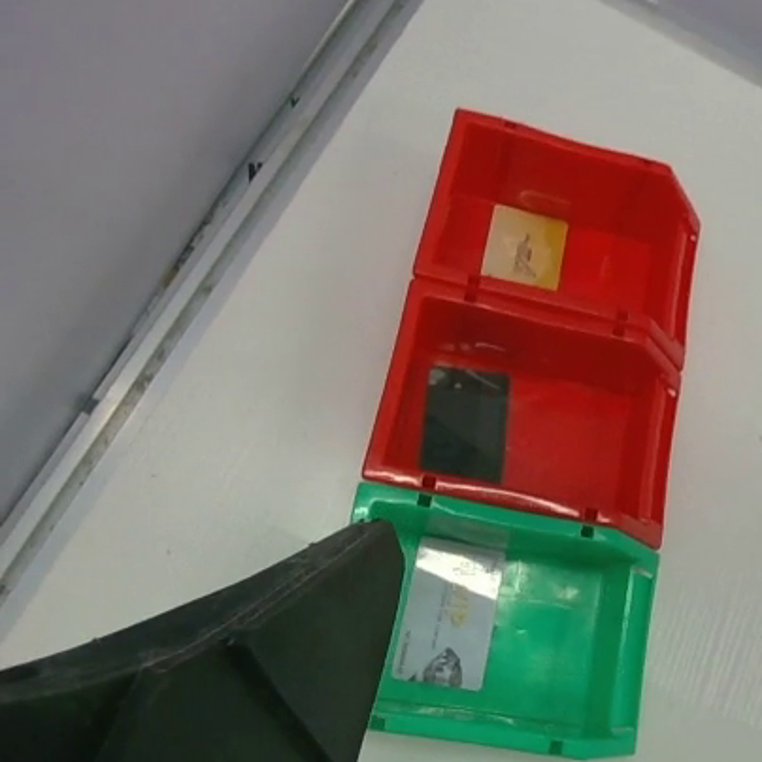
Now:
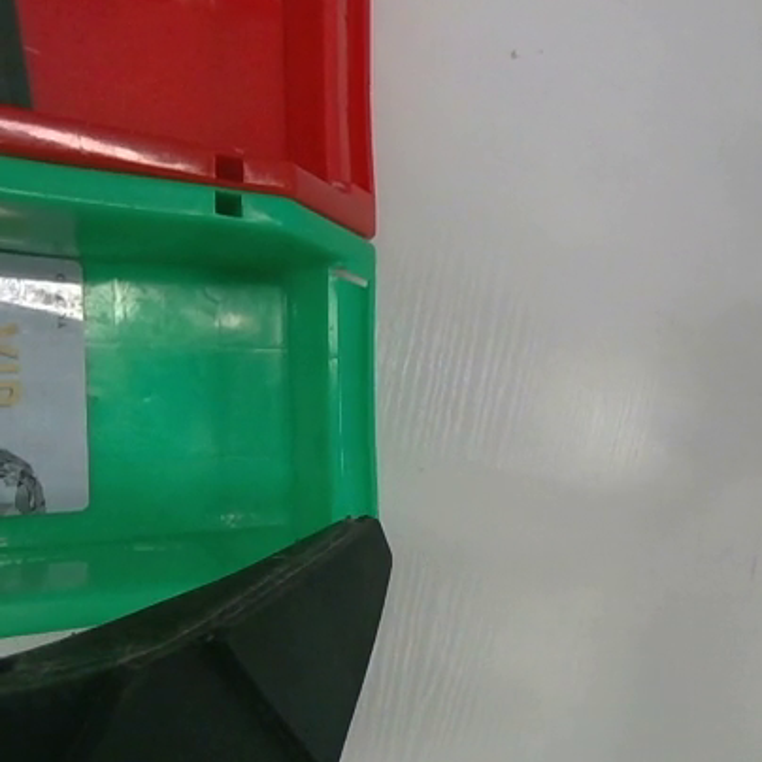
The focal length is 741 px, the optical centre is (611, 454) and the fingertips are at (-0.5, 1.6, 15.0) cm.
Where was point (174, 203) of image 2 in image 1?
[561, 530]
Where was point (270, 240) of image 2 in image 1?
[603, 549]
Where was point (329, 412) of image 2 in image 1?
[618, 653]
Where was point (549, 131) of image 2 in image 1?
out of view
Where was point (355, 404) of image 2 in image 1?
[634, 650]
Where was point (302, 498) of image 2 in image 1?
[593, 707]
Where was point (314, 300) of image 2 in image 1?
[619, 584]
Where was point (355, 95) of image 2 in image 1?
[659, 470]
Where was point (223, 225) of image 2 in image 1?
[581, 541]
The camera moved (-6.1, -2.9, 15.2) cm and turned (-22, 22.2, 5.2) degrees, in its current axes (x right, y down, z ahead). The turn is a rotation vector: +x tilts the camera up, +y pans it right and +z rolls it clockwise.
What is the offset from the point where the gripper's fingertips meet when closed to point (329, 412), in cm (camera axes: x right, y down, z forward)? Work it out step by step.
In image 1: (618, 653)
Lens distortion: small
Corrected for the turn = (618, 653) rotated by (22, -22.2, -5.2) degrees = (324, 376)
Parallax in y = 376 - 412 = -36 px
Pixels from centre = 376 - 454 = -78 px
Depth = (focal length × move down - pixels from centre × move ahead) / parallax = (741 × (-2.9) - (-78) × 15.2) / (-36) = (-2148.9 - (-1185.6)) / (-36) = -963.3 / (-36) = 26.8 cm
Right of the camera = (x - centre x) × depth / focal length = (329 - 611) × 26.8 / 741 = -10.2 cm
Down from the camera = (y - centre y) × depth / focal length = (412 - 454) × 26.8 / 741 = -1.5 cm
Offset = (right, down, depth) - fingertips = (-10.2, -1.5, 26.8) - (-0.5, 1.6, 15.0) = (-9.7, -3.1, 11.8) cm
Is that point where the fingertips would close? no
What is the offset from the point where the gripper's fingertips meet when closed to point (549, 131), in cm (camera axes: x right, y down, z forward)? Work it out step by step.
In image 1: out of view, so can't triangulate
Estimated depth ≈ 35.1 cm
Right of the camera = (x - centre x) × depth / focal length = (549 - 611) × 35.1 / 741 = -2.9 cm
Down from the camera = (y - centre y) × depth / focal length = (131 - 454) × 35.1 / 741 = -15.3 cm
Offset = (right, down, depth) - fingertips = (-2.9, -15.3, 35.1) - (-0.5, 1.6, 15.0) = (-2.4, -16.9, 20.1) cm
Is that point where the fingertips would close? no
